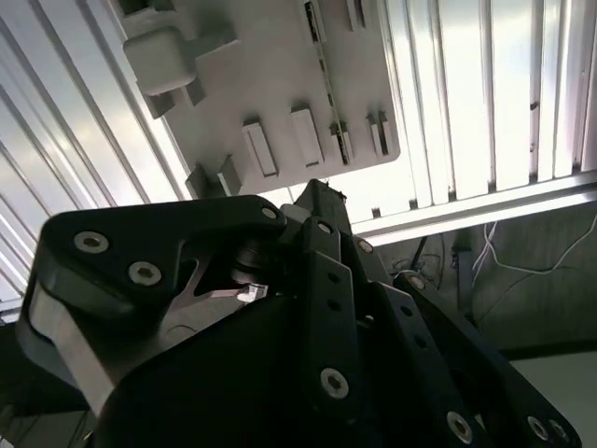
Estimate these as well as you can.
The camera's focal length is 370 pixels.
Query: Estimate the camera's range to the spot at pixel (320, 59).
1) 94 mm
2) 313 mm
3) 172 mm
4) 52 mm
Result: 2) 313 mm
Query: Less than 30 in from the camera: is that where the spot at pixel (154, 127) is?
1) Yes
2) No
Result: 1) Yes
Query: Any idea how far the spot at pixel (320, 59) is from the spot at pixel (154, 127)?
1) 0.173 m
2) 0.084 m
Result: 1) 0.173 m
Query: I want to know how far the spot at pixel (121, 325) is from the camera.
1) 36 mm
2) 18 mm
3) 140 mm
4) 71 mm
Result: 4) 71 mm
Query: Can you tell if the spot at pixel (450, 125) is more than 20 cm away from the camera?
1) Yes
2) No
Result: 1) Yes
